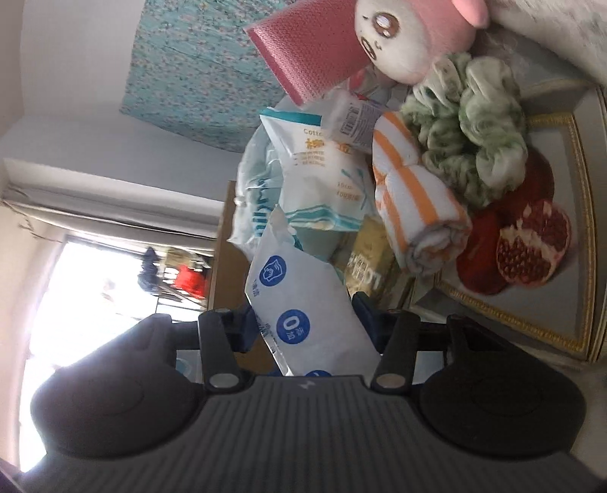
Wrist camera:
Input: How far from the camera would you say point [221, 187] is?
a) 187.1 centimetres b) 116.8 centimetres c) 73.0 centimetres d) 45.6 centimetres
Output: a
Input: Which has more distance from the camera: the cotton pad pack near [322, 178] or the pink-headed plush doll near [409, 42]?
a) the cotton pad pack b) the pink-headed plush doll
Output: a
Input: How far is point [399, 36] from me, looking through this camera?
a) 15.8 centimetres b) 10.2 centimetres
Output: a
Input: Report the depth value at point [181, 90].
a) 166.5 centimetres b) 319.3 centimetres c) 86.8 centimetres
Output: a
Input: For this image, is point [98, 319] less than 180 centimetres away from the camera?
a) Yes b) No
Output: b
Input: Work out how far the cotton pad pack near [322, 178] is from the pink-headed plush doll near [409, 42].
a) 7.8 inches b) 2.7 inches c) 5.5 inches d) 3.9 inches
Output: c
